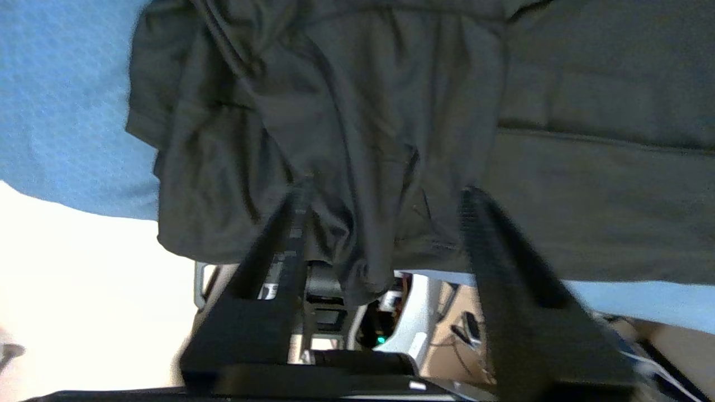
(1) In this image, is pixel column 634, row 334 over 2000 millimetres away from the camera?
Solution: no
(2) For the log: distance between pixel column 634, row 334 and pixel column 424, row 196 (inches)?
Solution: 46.3 inches
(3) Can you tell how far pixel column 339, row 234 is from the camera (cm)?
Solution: 29.4 centimetres
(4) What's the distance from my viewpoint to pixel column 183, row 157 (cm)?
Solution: 23.2 centimetres
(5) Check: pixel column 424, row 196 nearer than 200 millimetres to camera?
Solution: no
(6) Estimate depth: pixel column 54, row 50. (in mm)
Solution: 218 millimetres
